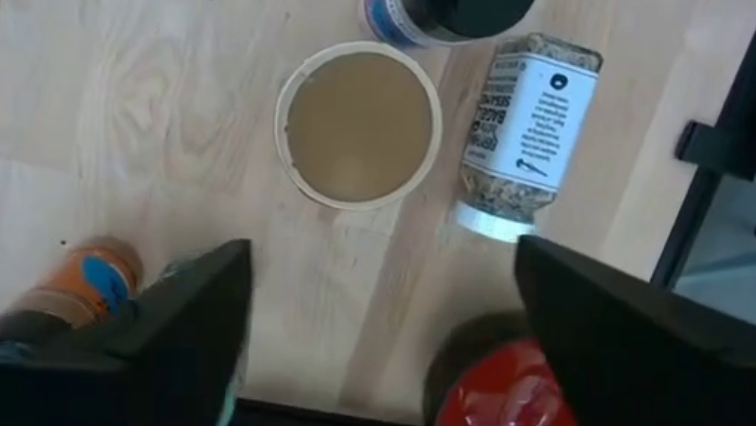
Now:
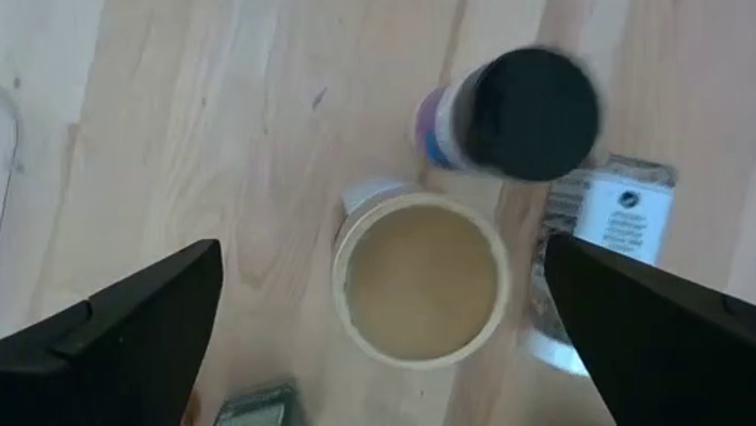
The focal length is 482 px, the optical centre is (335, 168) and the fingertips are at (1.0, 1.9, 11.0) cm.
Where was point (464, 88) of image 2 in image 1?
out of view
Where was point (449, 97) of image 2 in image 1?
out of view
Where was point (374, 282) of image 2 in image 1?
[314, 123]
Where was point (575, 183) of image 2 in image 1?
[513, 65]
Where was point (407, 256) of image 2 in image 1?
[348, 99]
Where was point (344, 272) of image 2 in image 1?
[285, 117]
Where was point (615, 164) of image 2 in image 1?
[551, 46]
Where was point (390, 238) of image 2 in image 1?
[333, 81]
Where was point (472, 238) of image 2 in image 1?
[411, 82]
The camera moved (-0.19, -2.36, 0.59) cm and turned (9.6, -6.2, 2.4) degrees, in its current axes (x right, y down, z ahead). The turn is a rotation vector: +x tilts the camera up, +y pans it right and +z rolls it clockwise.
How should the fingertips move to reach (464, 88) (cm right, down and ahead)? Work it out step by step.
Match in image 1: out of view, so can't triangulate
Depth ≈ 17.2 cm
Right of the camera = (x − centre x) × depth ÷ focal length = (464 − 335) × 17.2 ÷ 482 = 4.6 cm
Down from the camera = (y − centre y) × depth ÷ focal length = (88 − 168) × 17.2 ÷ 482 = -2.9 cm
From the fingertips = (right, down, depth) − fingertips = (4.6, -2.9, 17.2) − (1.0, 1.9, 11.0) = (3.6, -4.8, 6.2) cm
Is that point where the fingertips would close? no
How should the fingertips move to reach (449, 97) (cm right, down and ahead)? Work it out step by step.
Match in image 1: out of view, so can't triangulate
Depth ≈ 18.6 cm
Right of the camera = (x − centre x) × depth ÷ focal length = (449 − 335) × 18.6 ÷ 482 = 4.4 cm
Down from the camera = (y − centre y) × depth ÷ focal length = (97 − 168) × 18.6 ÷ 482 = -2.7 cm
From the fingertips = (right, down, depth) − fingertips = (4.4, -2.7, 18.6) − (1.0, 1.9, 11.0) = (3.4, -4.6, 7.6) cm
Is that point where the fingertips would close? no
